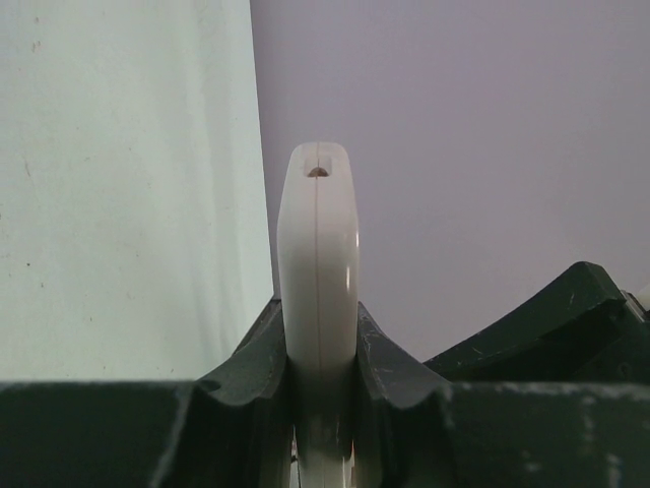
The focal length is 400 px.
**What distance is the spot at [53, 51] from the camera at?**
approx. 0.214 metres

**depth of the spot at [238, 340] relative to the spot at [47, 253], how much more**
approx. 0.308 metres

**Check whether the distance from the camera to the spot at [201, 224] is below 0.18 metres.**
no

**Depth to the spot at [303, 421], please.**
approx. 0.100 metres

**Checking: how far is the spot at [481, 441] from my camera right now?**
approx. 0.034 metres

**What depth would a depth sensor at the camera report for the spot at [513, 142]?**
approx. 0.687 metres

